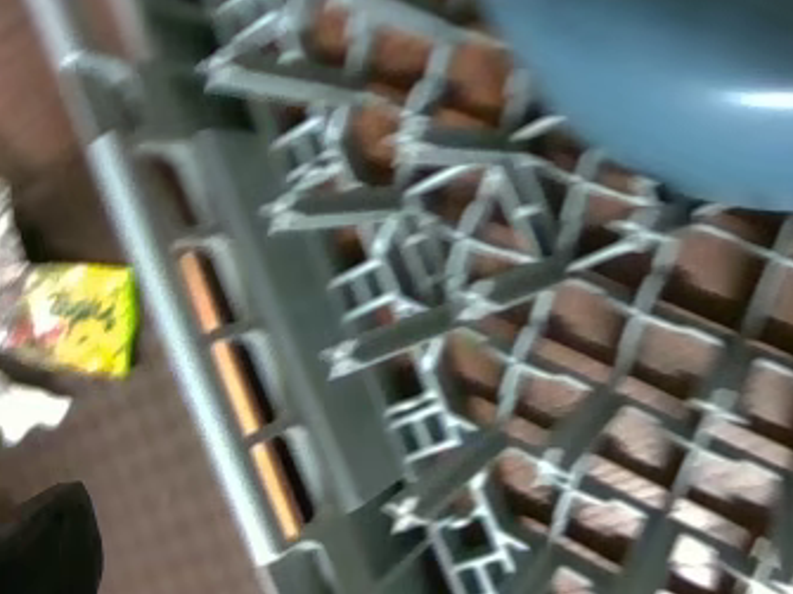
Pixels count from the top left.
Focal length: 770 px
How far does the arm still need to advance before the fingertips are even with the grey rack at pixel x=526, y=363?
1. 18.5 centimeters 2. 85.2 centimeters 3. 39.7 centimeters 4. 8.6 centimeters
1
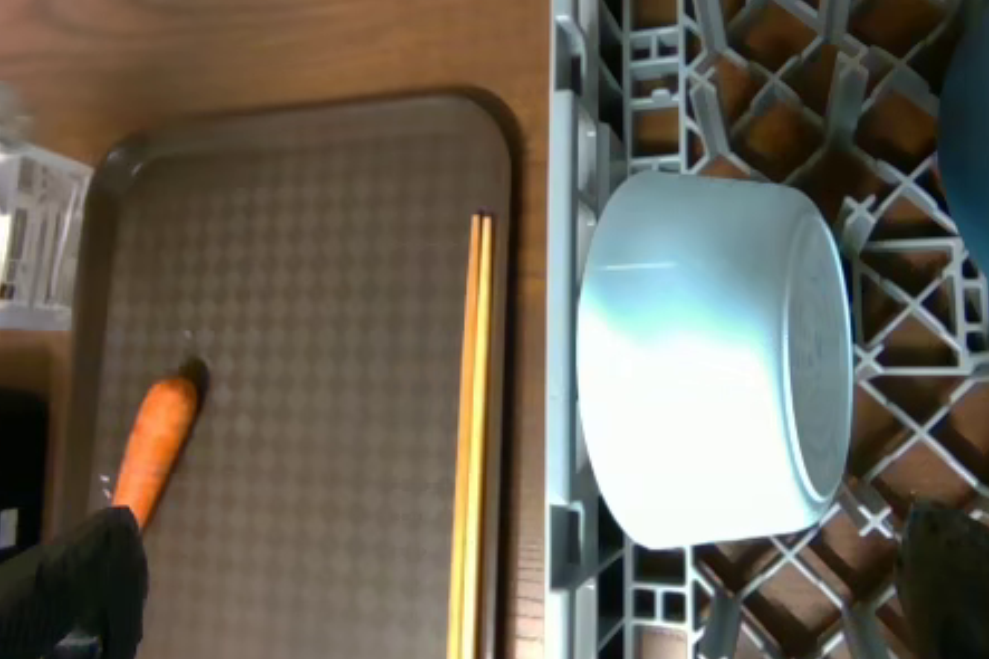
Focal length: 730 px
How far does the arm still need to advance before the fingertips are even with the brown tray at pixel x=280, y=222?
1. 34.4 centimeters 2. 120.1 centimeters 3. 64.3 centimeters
1
